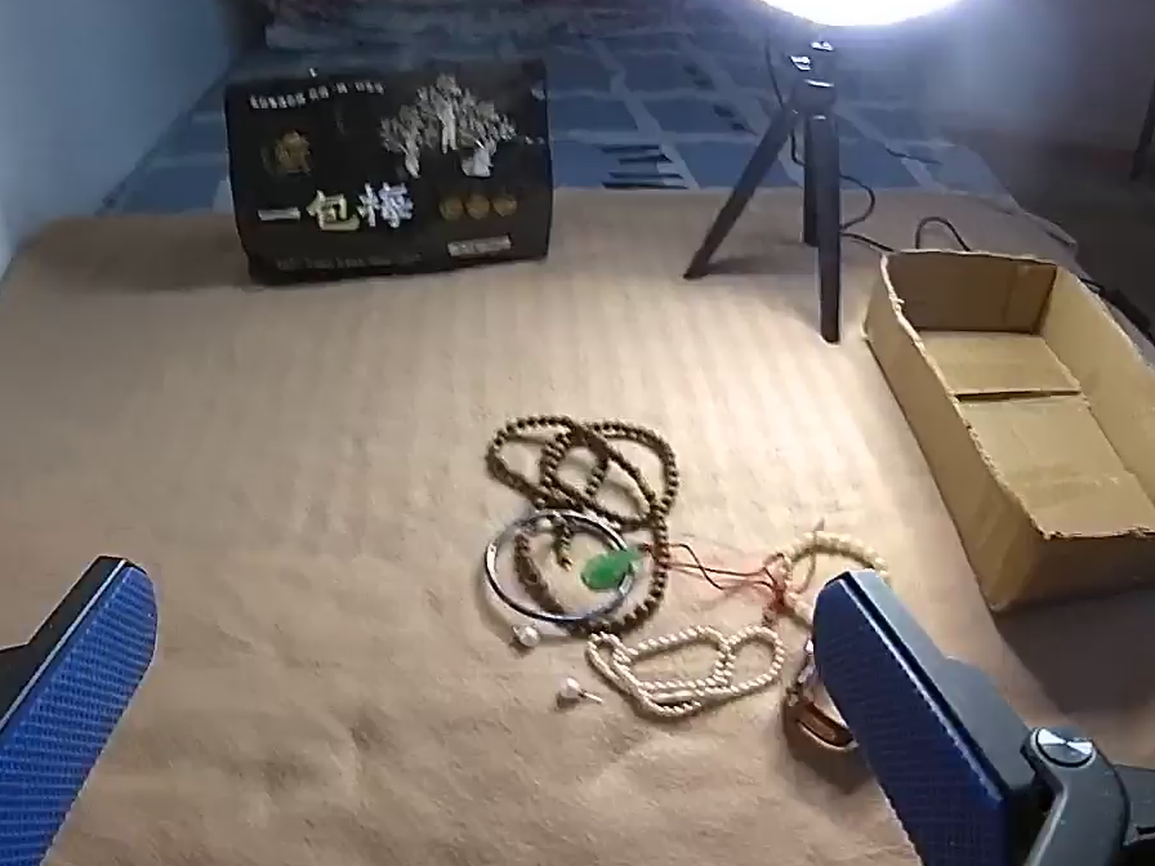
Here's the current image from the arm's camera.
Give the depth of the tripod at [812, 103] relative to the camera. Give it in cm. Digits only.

48.7

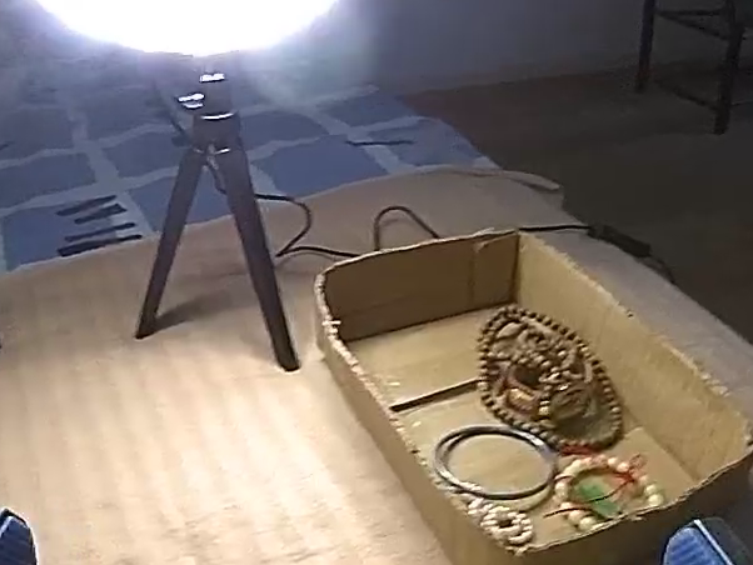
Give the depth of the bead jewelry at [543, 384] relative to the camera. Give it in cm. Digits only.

45.6

